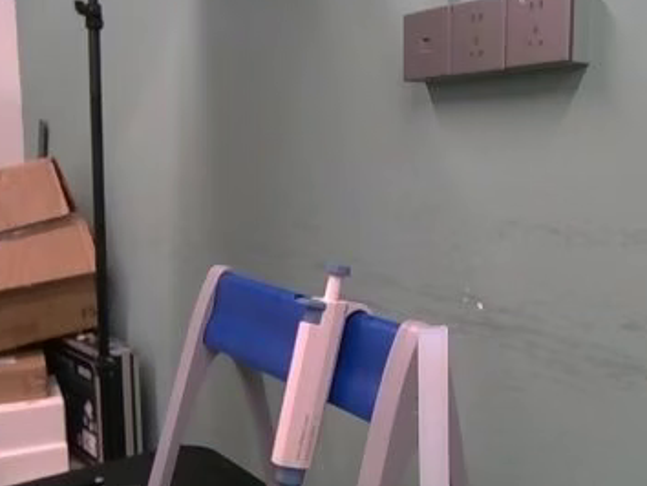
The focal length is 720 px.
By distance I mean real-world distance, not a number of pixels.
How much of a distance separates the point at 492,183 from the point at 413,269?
0.18 m

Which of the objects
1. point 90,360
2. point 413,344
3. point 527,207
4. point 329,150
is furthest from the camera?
point 90,360

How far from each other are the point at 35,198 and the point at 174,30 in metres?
0.60

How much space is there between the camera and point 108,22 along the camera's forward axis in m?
1.84

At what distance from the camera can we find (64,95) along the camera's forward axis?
2198 millimetres

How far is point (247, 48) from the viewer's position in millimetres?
1323

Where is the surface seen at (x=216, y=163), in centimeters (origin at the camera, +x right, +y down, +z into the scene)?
(-20.6, -15.5, 143.9)

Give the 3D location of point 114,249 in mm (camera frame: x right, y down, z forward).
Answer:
(-535, 18, 1912)

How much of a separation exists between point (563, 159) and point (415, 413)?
44.3cm

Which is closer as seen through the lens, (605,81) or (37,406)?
(605,81)

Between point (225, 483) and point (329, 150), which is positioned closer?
point (225, 483)

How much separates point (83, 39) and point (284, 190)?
1.09 meters

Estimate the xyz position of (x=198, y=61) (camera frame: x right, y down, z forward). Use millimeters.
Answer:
(-247, -363, 1476)

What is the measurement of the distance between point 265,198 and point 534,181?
58.9 cm

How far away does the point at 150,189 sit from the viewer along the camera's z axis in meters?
1.71

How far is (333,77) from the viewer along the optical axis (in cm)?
112.5

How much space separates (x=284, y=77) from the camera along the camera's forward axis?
1.23m

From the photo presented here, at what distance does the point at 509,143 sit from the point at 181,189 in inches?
35.02

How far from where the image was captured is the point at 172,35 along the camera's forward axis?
61.41 inches

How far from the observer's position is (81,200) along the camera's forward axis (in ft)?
7.02

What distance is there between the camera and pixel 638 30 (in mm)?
712

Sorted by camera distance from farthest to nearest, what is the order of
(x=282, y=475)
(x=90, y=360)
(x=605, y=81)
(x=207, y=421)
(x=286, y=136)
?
(x=90, y=360), (x=207, y=421), (x=286, y=136), (x=605, y=81), (x=282, y=475)

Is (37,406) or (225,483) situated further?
(37,406)
